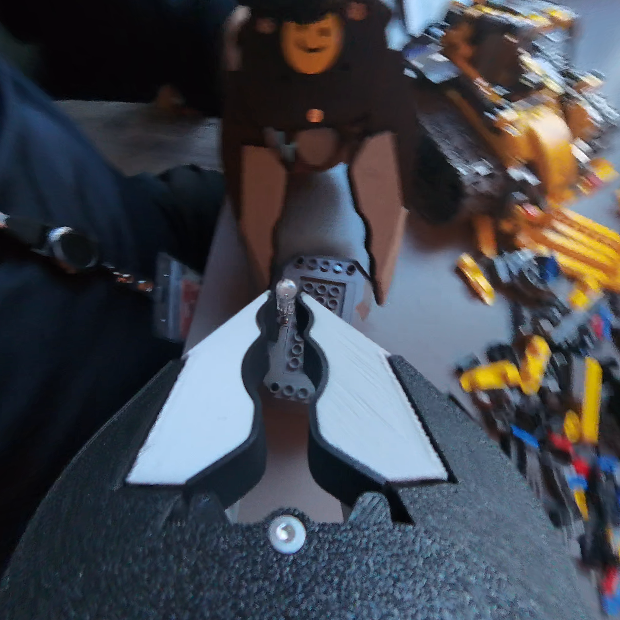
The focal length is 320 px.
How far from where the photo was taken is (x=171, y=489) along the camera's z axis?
5.9cm

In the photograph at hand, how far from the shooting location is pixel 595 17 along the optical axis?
399mm

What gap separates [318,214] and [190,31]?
0.550 feet

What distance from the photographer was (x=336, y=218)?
10.51 inches

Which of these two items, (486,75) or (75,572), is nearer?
(75,572)

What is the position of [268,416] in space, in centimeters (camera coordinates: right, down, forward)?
(-2.8, 7.0, 20.5)

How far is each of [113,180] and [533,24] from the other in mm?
306

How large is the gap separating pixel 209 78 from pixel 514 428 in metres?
0.345

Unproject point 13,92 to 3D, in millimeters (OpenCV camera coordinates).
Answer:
(-188, -137, 199)

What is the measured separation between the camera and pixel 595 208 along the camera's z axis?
299mm

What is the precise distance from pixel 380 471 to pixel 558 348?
23.7cm

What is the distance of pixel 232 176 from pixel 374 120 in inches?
3.16

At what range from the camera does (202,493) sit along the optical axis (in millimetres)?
60

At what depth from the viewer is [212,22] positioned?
242mm

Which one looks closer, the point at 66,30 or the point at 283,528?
the point at 283,528

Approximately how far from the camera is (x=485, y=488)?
0.063 meters

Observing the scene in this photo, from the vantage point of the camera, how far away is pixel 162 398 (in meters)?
0.078

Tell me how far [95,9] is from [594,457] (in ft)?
1.570

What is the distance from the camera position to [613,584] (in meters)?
0.188

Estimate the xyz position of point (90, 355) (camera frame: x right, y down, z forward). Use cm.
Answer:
(-14.8, 3.1, 20.5)
